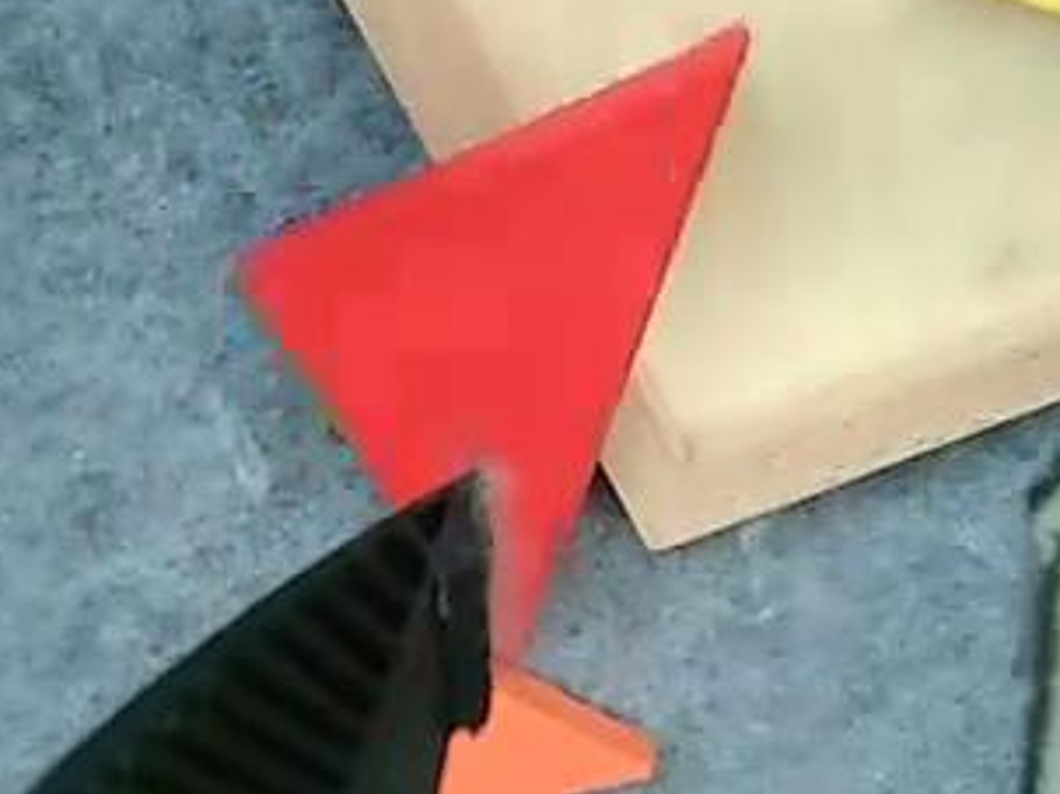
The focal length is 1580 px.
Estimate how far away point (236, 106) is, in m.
0.193
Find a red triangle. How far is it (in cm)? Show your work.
Pixel: (467, 309)
Edges: (301, 225), (637, 347)
Span in the image = sqrt((637 - 301)**2 + (347 - 225)**2) = 357 px
Physical span ~ 4.2 cm
Distance from the camera = focal length * physical span / span in the image = 1580 * 4.2 / 357 = 18.6 cm
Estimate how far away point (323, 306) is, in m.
0.189
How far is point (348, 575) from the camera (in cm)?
11.6
